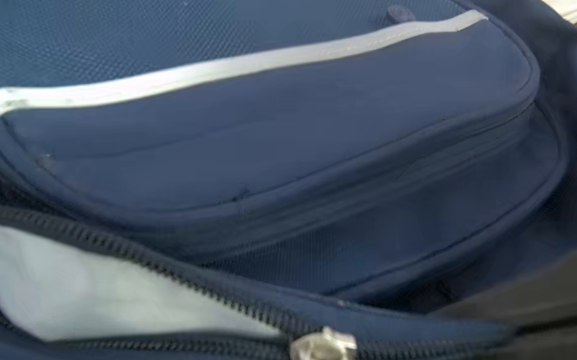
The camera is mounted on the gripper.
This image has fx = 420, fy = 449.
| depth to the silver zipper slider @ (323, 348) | 0.086 m. |
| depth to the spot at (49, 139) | 0.120 m. |
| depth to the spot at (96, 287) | 0.088 m. |
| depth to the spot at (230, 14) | 0.170 m. |
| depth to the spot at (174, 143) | 0.133 m. |
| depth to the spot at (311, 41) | 0.174 m. |
